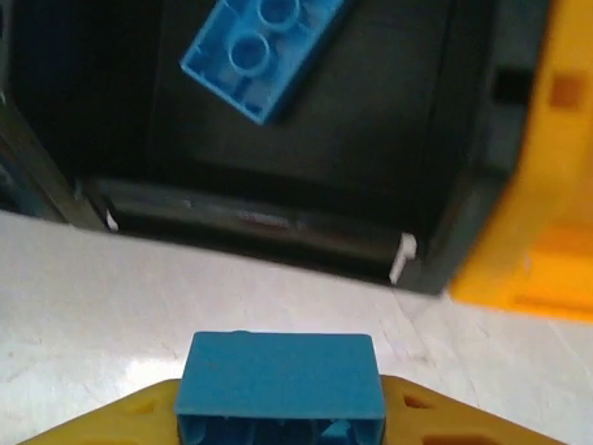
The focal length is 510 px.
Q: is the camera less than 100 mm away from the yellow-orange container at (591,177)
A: No
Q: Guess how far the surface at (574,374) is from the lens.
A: The camera sees the surface at (574,374) at a depth of 182 mm.
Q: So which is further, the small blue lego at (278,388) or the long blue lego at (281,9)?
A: Between the small blue lego at (278,388) and the long blue lego at (281,9), the greater distance from the camera belongs to the long blue lego.
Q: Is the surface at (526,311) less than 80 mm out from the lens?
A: No
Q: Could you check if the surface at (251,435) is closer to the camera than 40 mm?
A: No
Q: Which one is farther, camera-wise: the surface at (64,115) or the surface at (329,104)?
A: As for the surface at (64,115) and the surface at (329,104), the farther away is the surface at (329,104).
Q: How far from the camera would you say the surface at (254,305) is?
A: The estimated depth of the surface at (254,305) from the camera is 195 mm.
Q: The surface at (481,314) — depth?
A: The distance between the lens and the surface at (481,314) is 183 mm.
